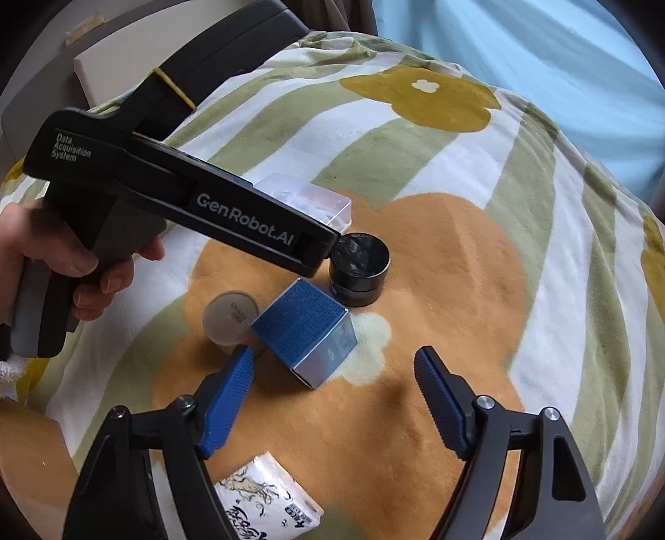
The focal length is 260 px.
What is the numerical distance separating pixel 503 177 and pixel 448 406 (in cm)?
23.6

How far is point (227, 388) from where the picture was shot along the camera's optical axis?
0.084m

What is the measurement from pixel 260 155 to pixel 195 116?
0.590 ft

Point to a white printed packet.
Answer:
[266, 503]

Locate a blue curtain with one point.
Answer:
(540, 62)

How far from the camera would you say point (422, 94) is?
287mm

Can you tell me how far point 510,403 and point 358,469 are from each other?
0.094 meters

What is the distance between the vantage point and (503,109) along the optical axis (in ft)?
0.887

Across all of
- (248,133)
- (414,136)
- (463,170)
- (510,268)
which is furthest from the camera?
(248,133)

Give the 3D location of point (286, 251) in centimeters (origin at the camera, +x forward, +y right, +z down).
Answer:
(8.2, -1.5, -1.1)

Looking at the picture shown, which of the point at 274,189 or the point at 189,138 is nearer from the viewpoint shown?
the point at 274,189

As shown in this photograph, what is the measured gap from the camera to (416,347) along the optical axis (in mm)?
134

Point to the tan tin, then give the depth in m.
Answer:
(231, 318), 0.127 m

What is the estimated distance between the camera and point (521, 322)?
137 millimetres

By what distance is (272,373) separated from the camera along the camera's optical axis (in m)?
0.133

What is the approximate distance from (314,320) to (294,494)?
0.086 meters

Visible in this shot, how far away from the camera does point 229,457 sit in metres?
0.109

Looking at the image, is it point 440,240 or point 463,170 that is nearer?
point 440,240

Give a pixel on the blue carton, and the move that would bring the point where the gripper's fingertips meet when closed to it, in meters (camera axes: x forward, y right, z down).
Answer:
[308, 337], offset (-0.020, -0.012, -0.014)

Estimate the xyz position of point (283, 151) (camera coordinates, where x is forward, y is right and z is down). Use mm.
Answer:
(233, -51, -136)

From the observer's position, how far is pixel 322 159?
0.219 metres
